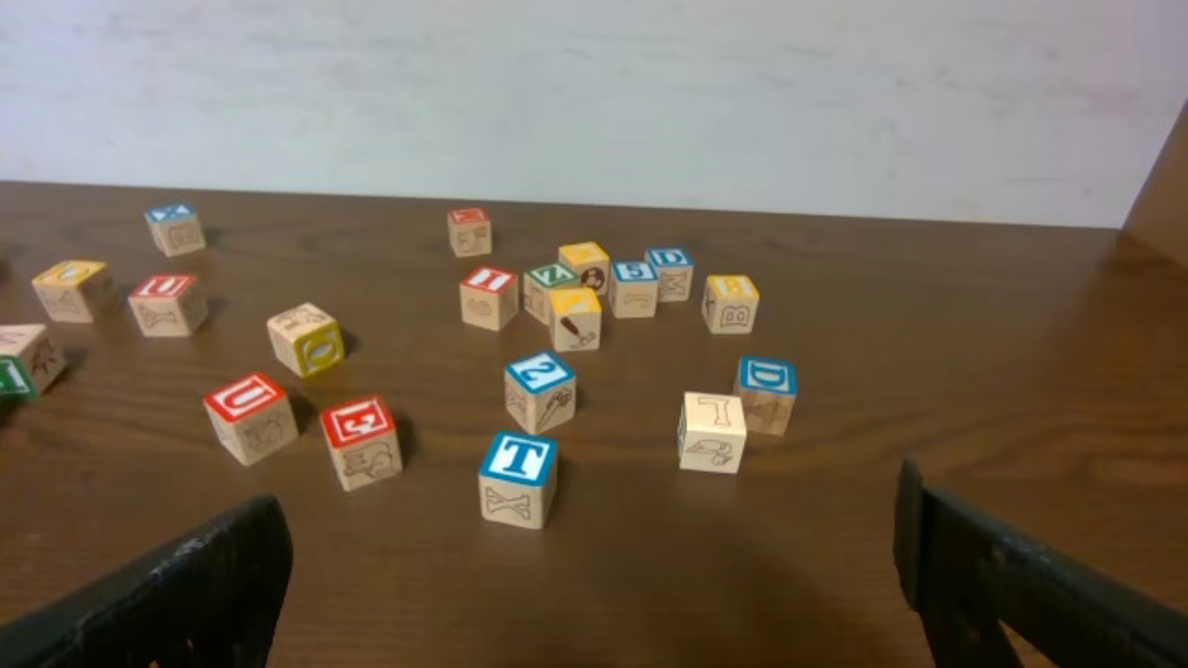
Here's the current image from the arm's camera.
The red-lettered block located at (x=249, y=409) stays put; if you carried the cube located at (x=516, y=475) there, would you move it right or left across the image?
Left
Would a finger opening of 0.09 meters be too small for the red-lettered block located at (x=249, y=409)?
No
